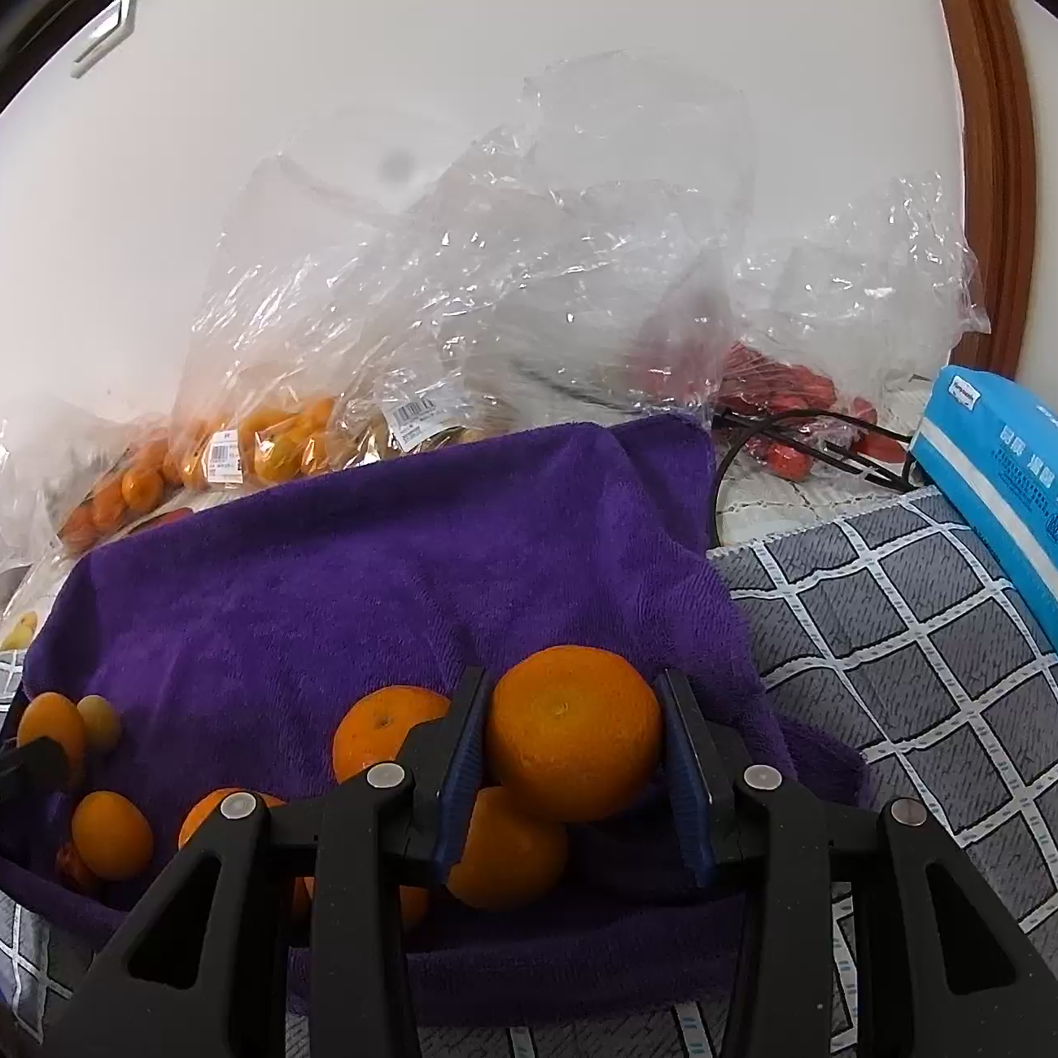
Which way, right or left, should the grey checked cloth at (x=892, y=633) be pushed, as seen from the camera, to bring it to the middle of the picture? left
Where should a robot be, right or left of the purple towel at (x=232, y=630), to pull it away from the side edge of the picture it's nearest? right
